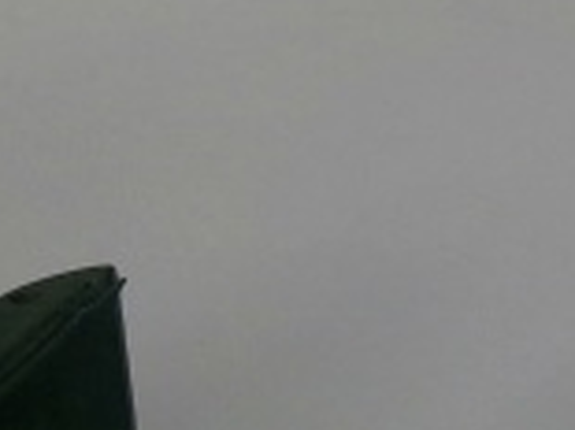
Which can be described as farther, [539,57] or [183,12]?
[183,12]

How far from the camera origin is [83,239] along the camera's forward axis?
0.708 feet

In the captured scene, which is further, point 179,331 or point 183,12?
point 183,12

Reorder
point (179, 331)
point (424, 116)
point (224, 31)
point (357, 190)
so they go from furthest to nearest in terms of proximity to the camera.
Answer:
point (224, 31) → point (424, 116) → point (357, 190) → point (179, 331)

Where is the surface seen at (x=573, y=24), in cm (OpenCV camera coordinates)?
(10.2, -6.9, 27.7)

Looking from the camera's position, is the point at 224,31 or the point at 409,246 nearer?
the point at 409,246

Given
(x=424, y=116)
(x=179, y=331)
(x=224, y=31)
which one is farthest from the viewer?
(x=224, y=31)

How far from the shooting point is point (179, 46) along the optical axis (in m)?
0.29

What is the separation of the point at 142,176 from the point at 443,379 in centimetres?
10.8

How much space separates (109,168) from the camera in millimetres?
238

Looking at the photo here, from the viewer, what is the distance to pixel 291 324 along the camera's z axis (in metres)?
0.18

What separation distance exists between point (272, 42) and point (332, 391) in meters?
0.15

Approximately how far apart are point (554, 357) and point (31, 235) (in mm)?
135

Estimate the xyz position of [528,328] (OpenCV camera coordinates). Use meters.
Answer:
(0.055, 0.026, 0.175)

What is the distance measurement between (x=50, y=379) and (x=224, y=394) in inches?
3.85

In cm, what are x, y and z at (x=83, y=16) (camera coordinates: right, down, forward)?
(-7.2, -7.2, 31.1)

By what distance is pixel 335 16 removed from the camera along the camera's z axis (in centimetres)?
29.4

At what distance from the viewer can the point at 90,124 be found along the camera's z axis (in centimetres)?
25.5

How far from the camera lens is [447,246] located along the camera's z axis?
199 millimetres

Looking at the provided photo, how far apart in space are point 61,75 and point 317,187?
106 mm

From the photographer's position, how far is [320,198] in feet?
0.72

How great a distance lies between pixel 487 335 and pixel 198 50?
15.6cm

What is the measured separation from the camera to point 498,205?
0.21m
